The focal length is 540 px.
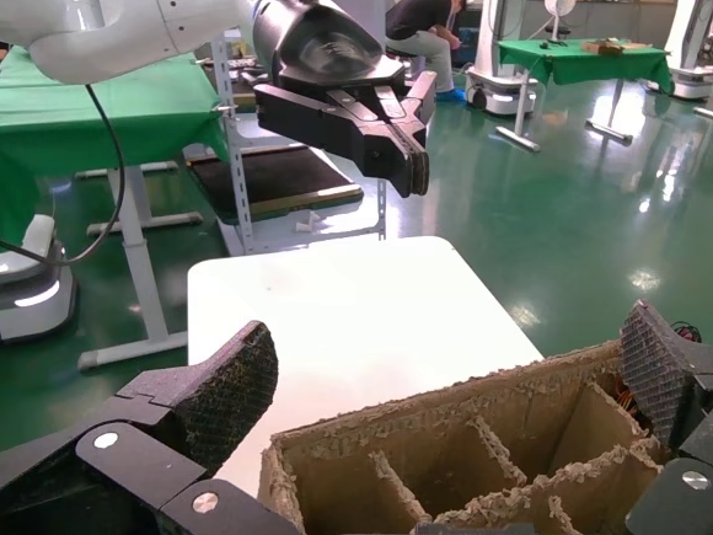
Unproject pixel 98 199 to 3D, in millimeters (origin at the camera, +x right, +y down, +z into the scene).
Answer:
(-1251, -329, 2762)

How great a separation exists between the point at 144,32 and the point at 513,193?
262.1 cm

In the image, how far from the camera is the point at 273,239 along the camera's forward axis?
1759 mm

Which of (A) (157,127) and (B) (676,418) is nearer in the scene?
(B) (676,418)

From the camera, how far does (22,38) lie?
552 millimetres

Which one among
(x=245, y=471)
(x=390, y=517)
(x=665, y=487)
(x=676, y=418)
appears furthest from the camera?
(x=245, y=471)

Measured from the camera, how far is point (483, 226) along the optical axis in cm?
261.2

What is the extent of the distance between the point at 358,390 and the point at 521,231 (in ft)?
6.429

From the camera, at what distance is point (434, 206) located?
9.255 ft

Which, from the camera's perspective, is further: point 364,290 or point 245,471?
point 364,290

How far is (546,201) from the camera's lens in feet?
9.351

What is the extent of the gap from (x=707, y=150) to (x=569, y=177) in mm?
1188

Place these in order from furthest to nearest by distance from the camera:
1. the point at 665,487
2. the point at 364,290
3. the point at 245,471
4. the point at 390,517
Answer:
the point at 364,290 → the point at 245,471 → the point at 390,517 → the point at 665,487

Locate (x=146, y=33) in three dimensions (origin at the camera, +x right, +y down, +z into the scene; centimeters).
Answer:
(-21.0, -23.6, 56.9)

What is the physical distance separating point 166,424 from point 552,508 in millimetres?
377

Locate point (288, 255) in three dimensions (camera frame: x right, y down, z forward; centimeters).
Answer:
(-14.4, -2.6, 118.0)

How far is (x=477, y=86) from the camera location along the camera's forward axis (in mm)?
4163

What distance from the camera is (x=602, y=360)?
1.648 feet

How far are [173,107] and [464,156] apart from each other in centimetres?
237.6

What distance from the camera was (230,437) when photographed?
12.3 cm

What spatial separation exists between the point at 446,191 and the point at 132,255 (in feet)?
6.054

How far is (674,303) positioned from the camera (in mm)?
2029

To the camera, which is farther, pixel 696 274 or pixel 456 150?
pixel 456 150
